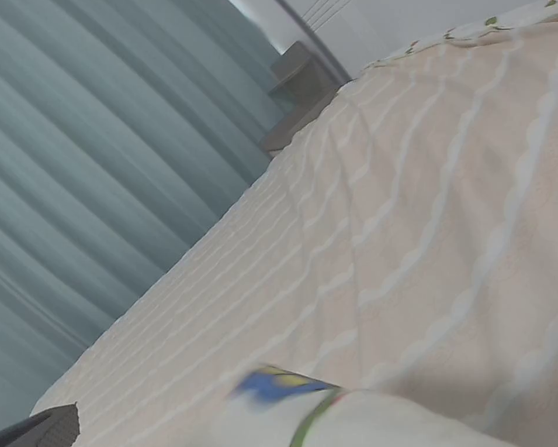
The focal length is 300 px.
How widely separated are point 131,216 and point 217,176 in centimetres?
43.2

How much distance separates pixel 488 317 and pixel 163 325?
65.8 cm

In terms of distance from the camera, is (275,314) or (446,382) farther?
(275,314)

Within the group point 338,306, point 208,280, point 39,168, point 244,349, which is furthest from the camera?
point 39,168

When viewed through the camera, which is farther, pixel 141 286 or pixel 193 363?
pixel 141 286

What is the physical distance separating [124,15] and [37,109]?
0.560m

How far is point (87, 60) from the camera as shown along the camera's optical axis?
3.449ft

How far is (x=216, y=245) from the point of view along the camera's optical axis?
2.702 ft

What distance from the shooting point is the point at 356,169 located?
0.420 meters

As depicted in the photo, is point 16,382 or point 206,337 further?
point 16,382

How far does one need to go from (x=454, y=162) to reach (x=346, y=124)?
24.5 centimetres

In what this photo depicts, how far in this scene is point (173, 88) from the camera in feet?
3.963

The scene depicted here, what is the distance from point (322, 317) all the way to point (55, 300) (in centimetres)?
143.6

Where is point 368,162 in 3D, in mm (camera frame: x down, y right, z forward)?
(-79, 118, 398)

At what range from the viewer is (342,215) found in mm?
429

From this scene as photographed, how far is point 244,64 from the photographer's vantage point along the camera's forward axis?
4.262 ft

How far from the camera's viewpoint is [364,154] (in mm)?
413

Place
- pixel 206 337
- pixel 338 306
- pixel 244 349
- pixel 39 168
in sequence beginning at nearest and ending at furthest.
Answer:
1. pixel 338 306
2. pixel 244 349
3. pixel 206 337
4. pixel 39 168

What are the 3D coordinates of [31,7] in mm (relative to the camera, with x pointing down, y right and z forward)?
(-1006, -1016, 895)

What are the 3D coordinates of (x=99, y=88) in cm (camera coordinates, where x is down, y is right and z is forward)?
(-60.3, -73.4, 109.5)

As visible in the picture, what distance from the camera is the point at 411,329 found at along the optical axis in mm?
237

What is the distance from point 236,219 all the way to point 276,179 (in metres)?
0.162

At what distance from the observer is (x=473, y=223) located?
0.237 metres
